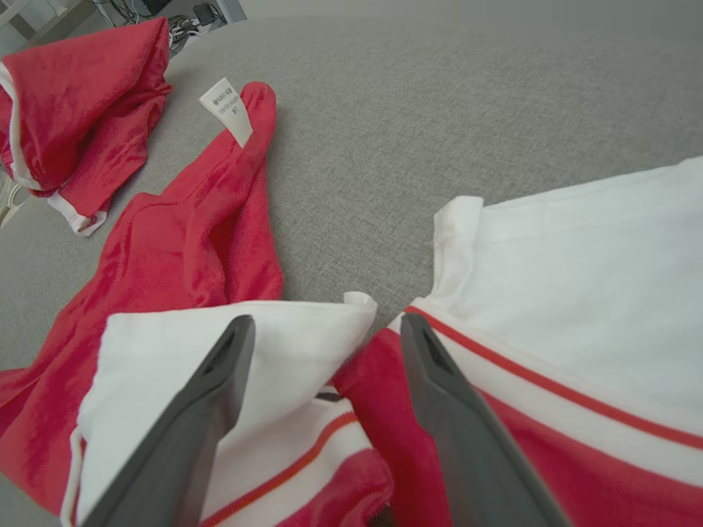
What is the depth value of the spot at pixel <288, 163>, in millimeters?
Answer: Its depth is about 231 millimeters.
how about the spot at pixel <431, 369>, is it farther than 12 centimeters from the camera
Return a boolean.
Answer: false
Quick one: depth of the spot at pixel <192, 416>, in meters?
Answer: Approximately 0.07 meters.
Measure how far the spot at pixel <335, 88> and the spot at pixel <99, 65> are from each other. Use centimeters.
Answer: I get 19 centimeters.
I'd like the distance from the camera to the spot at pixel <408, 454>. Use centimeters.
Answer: Somewhere near 12 centimeters.
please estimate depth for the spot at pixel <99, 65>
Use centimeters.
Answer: It's 26 centimeters away.
